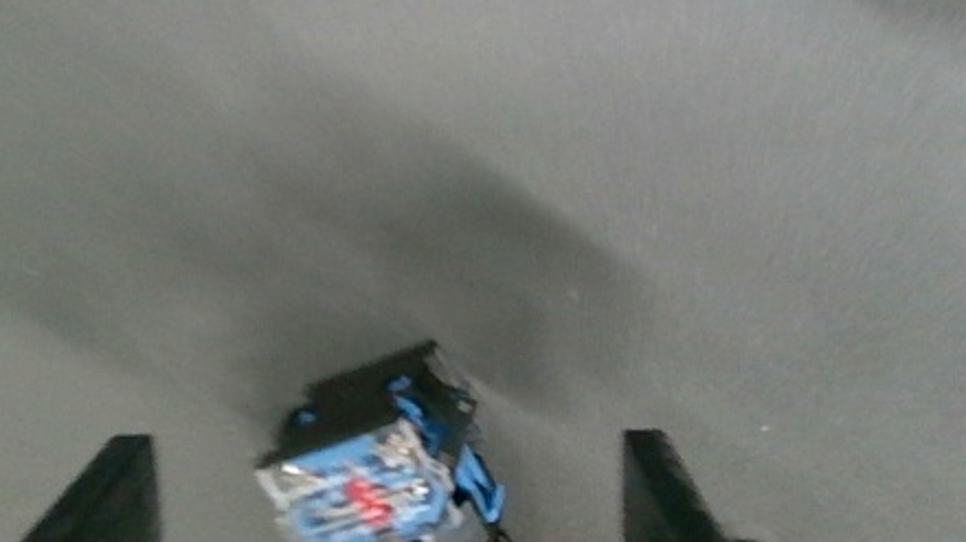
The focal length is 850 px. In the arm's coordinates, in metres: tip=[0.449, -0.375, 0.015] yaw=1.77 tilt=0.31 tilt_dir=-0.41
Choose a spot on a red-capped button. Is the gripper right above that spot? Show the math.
Red-capped button: pixel (378, 486)
Going straight down, the gripper lands at: (392, 493)
Gap right in the image ≈ 0.000 m
Gap up in the image ≈ 0.008 m
Image right, in the arm's axes = (cos(yaw), sin(yaw)) = (cos(1.77), sin(1.77)) = (-0.198, 0.980)
Image up, in the arm's axes = (-sin(yaw), cos(yaw)) = (-0.980, -0.198)
Move = gap right × image right + gap up × image up = 0.000 × (-0.198, 0.980) + 0.008 × (-0.980, -0.198) = (-0.008, -0.002) m
Goal = tip + move = (0.449, -0.375) + (-0.008, -0.002) = (0.441, -0.377) m
Length of the move = √((-0.008)² + (-0.002)²) = 0.008 m
Lined up (within 0.02 m)? 0.008 < 0.02, so yes
